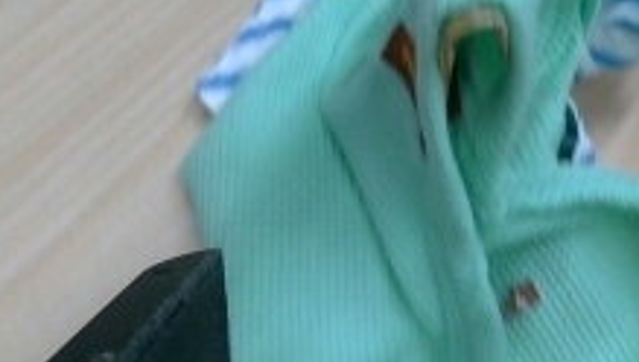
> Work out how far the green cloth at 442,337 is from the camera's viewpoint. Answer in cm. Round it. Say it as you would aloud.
Sixteen centimetres.
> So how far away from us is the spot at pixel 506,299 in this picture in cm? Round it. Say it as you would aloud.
Seventeen centimetres.
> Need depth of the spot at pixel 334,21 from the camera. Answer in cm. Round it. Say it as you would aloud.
Twenty-one centimetres.
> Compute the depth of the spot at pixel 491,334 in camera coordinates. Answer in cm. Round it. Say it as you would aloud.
Fifteen centimetres.
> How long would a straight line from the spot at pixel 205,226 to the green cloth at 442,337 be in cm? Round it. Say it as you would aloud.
Seven centimetres.
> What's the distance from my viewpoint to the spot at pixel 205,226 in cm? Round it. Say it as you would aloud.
Eighteen centimetres.
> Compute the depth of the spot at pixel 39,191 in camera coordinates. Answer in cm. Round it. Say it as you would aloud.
Nineteen centimetres.
